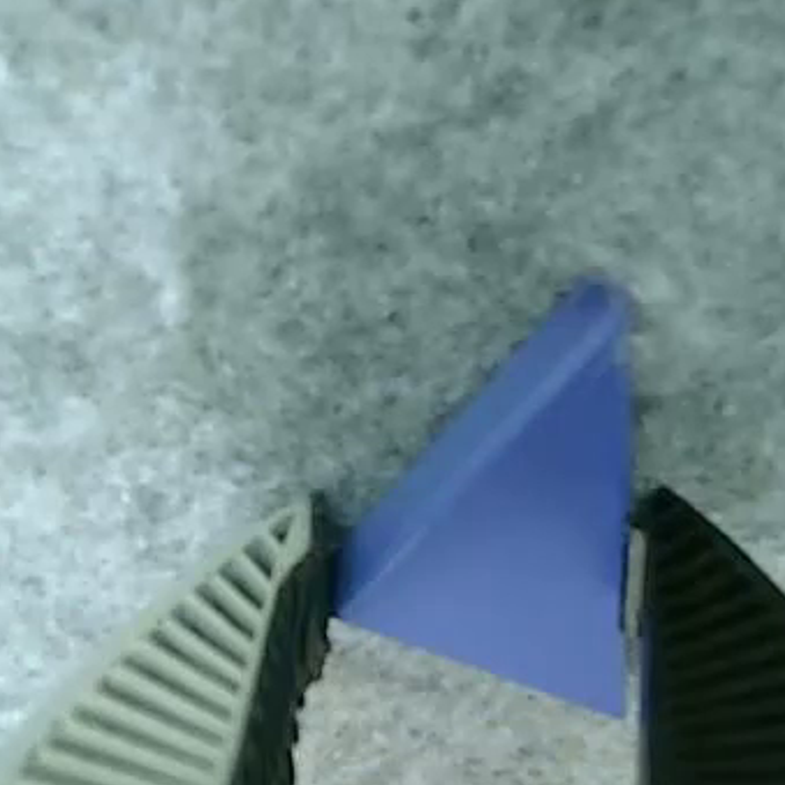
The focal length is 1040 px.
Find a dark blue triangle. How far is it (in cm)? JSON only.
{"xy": [515, 536], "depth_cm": 11.2}
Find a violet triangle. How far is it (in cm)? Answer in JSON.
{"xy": [524, 475], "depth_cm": 10.7}
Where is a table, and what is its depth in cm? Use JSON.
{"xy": [63, 119], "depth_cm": 8.7}
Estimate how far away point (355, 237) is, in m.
0.096
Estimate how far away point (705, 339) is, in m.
0.107
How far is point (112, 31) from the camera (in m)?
0.083
